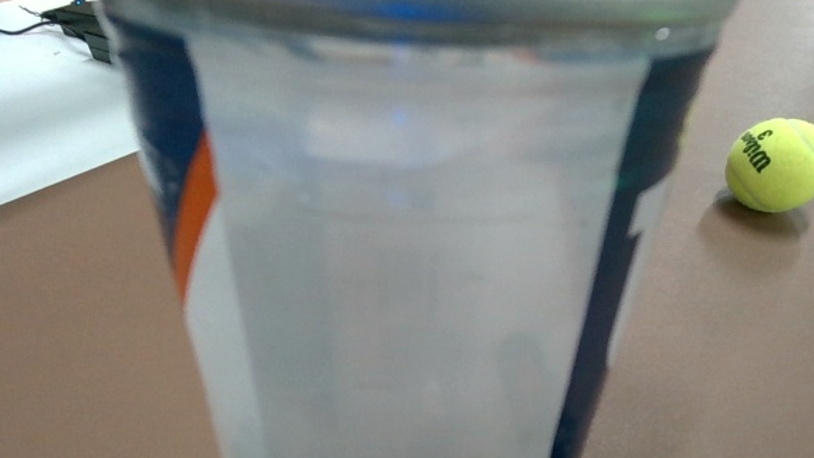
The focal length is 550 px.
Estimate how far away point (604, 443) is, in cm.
25.9
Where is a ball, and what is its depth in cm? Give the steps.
Position in the image: (779, 164)
Edges: (779, 118), (779, 212)
Span in pixels = 212 - 118 = 94 px
True span ≈ 6.7 cm
Distance = focal length × true span / span in pixels = 550 × 6.7 / 94 = 39.2 cm
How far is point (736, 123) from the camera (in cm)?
52.6
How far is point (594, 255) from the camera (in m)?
0.072
